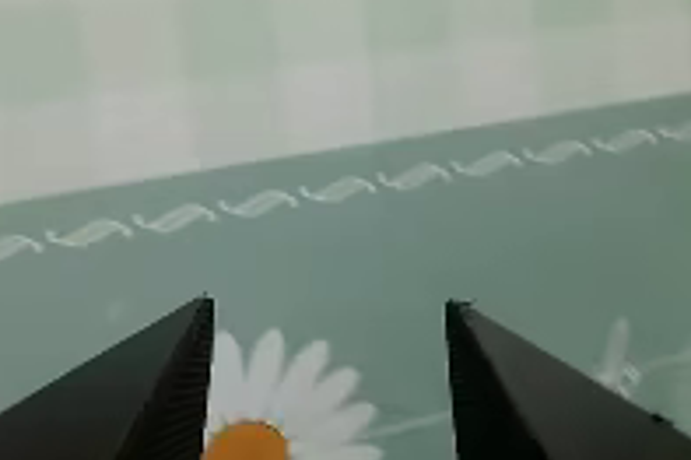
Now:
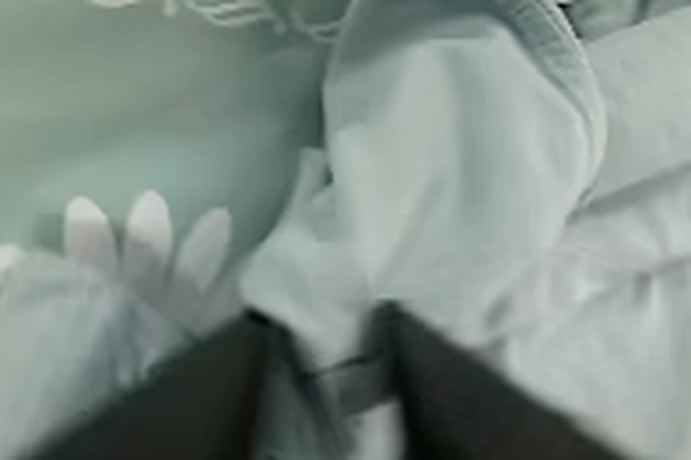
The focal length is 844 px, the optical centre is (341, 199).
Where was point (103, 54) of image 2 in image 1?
[175, 260]
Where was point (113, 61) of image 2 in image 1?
[183, 262]
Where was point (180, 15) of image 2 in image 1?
[219, 218]
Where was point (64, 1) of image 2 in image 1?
[143, 236]
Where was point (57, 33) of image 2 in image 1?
[143, 257]
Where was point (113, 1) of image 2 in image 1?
[173, 225]
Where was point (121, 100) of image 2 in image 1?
[193, 284]
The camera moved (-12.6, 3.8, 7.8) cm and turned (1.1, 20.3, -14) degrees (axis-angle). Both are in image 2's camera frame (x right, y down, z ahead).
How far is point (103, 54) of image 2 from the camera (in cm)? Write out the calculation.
Same point in image 1: (175, 260)
Lens distortion: small
Corrected for the turn = (175, 260) rotated by (-1.1, -20.3, 14) degrees = (-186, 198)
Parallax in x = -186 − 103 = -289 px
Pixels from centre = -186 − 341 = -527 px
Depth = (focal length × move right − pixels from centre × move ahead) / parallax = (844 × (-12.6) − (-527) × 7.8) / (-289) = (-10634.4 − (-4110.6)) / (-289) = -6523.8 / (-289) = 22.6 cm
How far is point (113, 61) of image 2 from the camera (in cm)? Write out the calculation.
Same point in image 1: (183, 262)
Lens distortion: small
Corrected for the turn = (183, 262) rotated by (-1.1, -20.3, 14) degrees = (-177, 202)
Parallax in x = -177 − 113 = -290 px
Pixels from centre = -177 − 341 = -518 px
Depth = (focal length × move right − pixels from centre × move ahead) / parallax = (844 × (-12.6) − (-518) × 7.8) / (-290) = (-10634.4 − (-4040.4)) / (-290) = -6594 / (-290) = 22.7 cm
